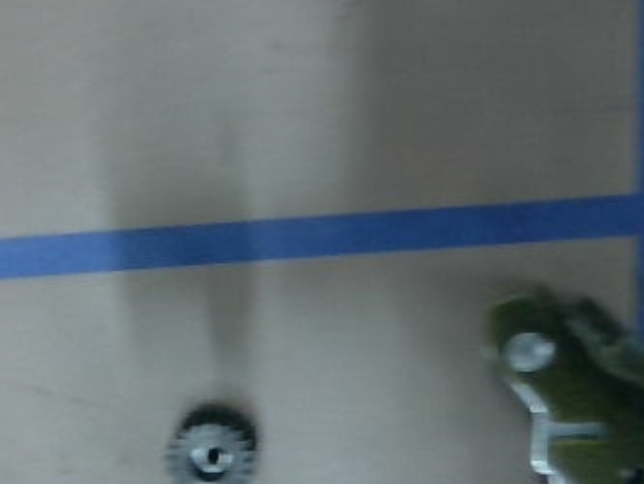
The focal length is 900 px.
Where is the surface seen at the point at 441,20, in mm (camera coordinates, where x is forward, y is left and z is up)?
(201, -27, 49)

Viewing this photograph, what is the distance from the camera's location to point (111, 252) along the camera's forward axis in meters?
0.214

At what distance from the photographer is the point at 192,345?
219mm

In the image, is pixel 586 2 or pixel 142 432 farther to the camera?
pixel 142 432

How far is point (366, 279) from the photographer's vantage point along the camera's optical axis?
215 mm

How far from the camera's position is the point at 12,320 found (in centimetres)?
21.8

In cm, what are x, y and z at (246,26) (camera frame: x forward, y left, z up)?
(20.2, 1.7, 4.8)

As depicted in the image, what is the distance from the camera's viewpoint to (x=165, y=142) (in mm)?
208

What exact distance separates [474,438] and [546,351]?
0.037 m

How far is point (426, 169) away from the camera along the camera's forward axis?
209 mm

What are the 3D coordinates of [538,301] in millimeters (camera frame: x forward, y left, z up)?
(199, -48, -13)

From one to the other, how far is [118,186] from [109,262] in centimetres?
1.9

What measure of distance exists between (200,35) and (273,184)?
37mm

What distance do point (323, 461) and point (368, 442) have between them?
12 mm

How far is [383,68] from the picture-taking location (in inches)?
8.03

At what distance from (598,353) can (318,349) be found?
6.6 centimetres

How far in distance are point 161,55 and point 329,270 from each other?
0.206 feet

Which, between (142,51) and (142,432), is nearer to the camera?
(142,51)

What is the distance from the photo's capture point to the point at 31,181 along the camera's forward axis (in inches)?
8.30

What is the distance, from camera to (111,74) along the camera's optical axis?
20.5 cm
